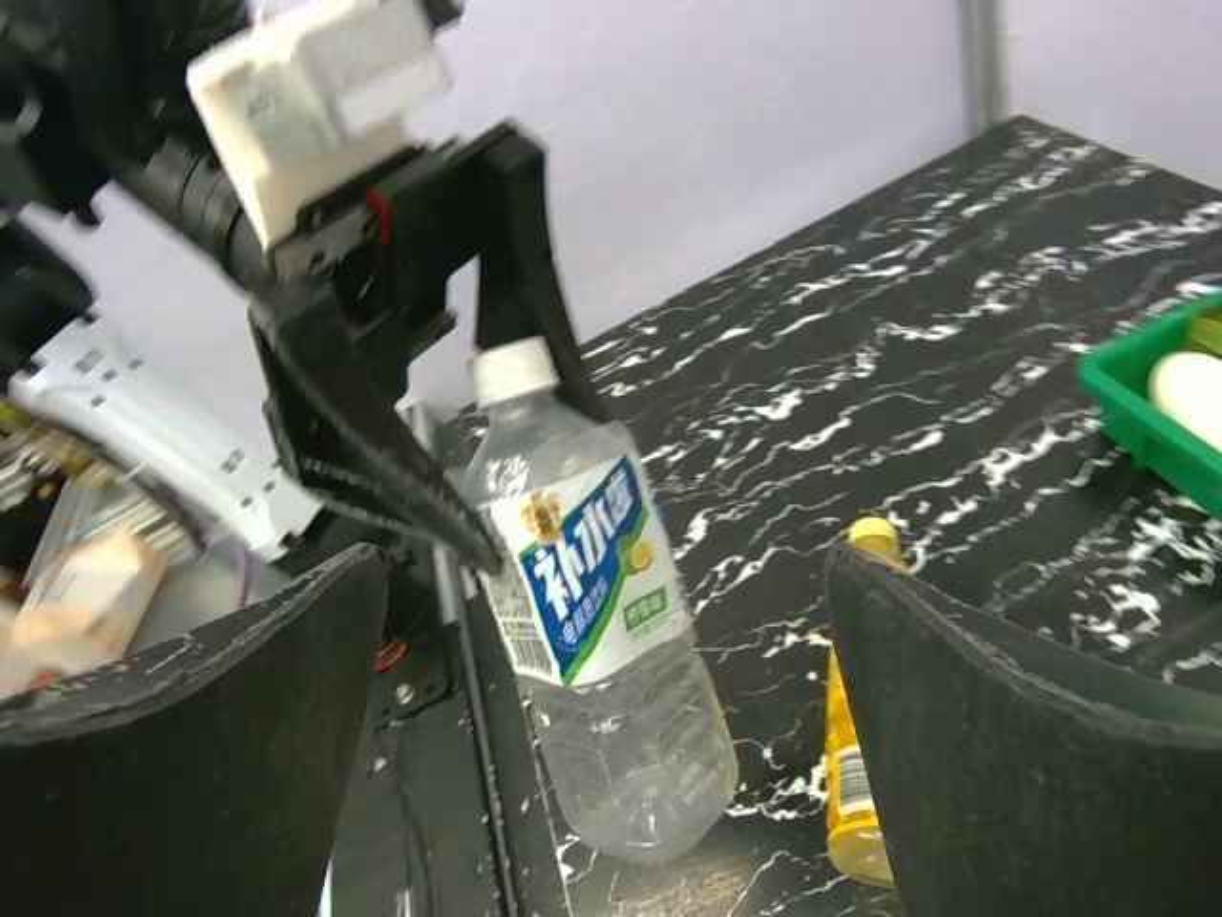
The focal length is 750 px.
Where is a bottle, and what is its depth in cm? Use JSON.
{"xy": [587, 602], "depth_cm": 25.8}
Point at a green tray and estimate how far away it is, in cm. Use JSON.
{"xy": [1114, 371], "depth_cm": 49.0}
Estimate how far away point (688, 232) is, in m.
0.83
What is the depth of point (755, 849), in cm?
43.0
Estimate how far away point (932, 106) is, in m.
0.82
